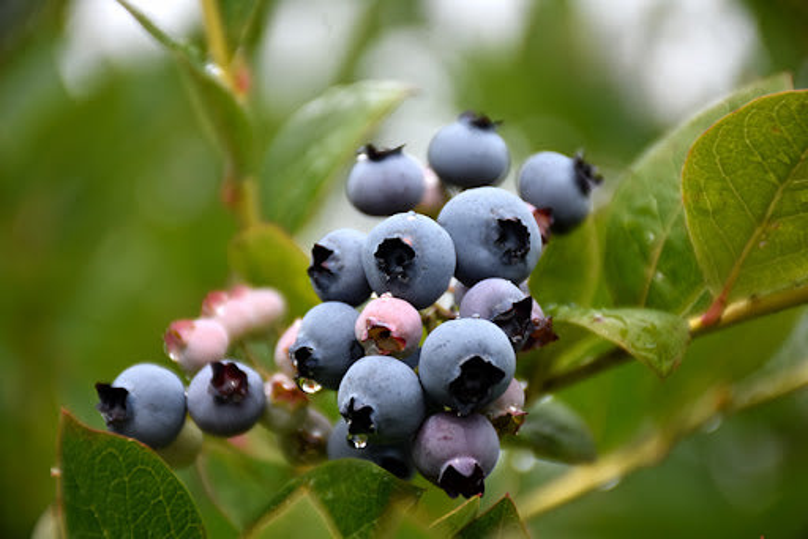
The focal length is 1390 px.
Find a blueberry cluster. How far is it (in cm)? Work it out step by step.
Location: (381, 322)
Edges: (163, 454), (598, 180)
Size in pixels = sqrt((598 - 163)^2 + (454 - 180)^2) = 514 px
Physical size: about 7.3 cm
Depth = focal length * physical size / size in pixels = 1390 * 7.3 / 514 = 19.7 cm
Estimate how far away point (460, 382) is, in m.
0.183
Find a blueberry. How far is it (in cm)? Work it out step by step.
Location: (491, 235)
Edges: (455, 197), (529, 273)
Size in pixels = sqrt((529 - 455)^2 + (273 - 197)^2) = 106 px
Physical size: about 1.5 cm
Depth = focal length * physical size / size in pixels = 1390 * 1.5 / 106 = 19.7 cm
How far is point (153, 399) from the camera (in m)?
0.202
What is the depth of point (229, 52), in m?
0.273
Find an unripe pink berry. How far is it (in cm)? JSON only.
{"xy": [389, 327], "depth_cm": 18.6}
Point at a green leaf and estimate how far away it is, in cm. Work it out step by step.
Location: (662, 219)
Edges: (630, 304), (759, 81)
Size in pixels = sqrt((759 - 630)^2 + (304 - 81)^2) = 258 px
Physical size: about 4.2 cm
Depth = focal length * physical size / size in pixels = 1390 * 4.2 / 258 = 22.6 cm
